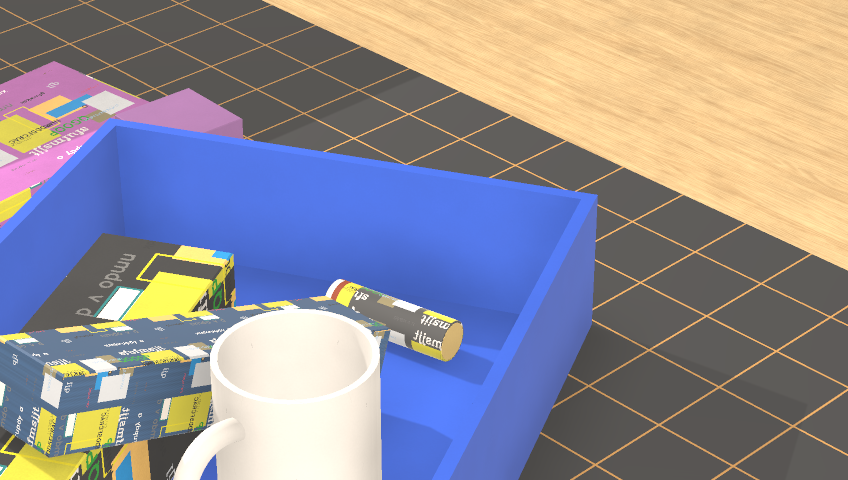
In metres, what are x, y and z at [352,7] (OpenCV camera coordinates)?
(-0.108, -0.350, 3.127)

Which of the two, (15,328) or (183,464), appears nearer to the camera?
(183,464)

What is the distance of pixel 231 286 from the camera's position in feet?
3.184

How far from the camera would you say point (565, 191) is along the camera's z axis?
101.0 cm

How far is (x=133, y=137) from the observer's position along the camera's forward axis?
1.070 metres

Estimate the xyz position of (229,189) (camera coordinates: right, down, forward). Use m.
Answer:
(-0.100, -0.026, 1.067)

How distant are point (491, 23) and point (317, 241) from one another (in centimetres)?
204.3

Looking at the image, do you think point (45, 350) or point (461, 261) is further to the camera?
point (461, 261)

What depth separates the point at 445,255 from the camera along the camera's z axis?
41.13 inches

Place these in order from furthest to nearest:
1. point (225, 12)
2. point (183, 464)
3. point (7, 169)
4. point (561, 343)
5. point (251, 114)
point (225, 12) > point (251, 114) > point (7, 169) > point (561, 343) > point (183, 464)

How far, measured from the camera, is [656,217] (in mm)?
1137

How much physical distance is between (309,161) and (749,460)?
10.48 inches

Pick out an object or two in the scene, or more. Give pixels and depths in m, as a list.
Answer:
- battery (403, 320): 1.011 m

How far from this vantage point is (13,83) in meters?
1.212

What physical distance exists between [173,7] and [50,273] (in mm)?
389

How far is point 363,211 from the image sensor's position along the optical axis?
3.436 feet

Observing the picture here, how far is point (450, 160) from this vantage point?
1.193m

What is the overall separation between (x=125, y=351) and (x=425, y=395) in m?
0.187
